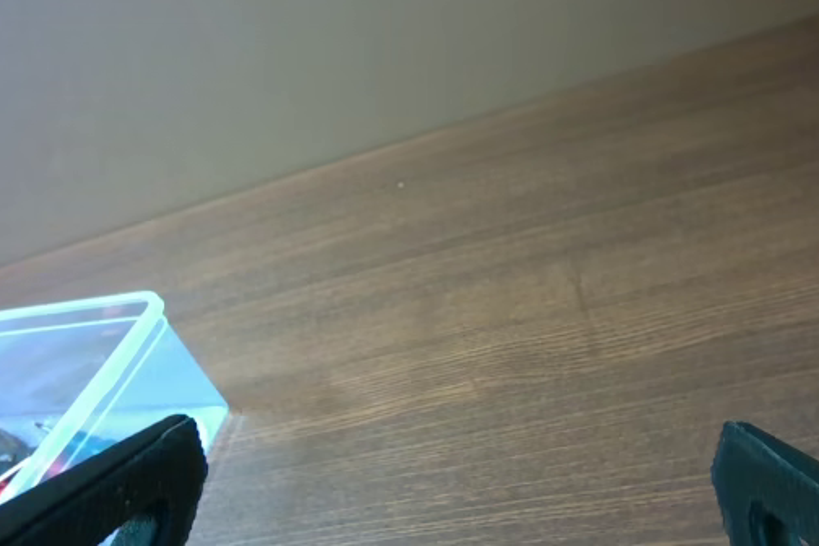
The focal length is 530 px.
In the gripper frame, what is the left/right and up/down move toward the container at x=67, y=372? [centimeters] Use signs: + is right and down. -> (-27.9, 16.1)
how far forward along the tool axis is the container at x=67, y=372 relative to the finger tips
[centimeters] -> 22.7
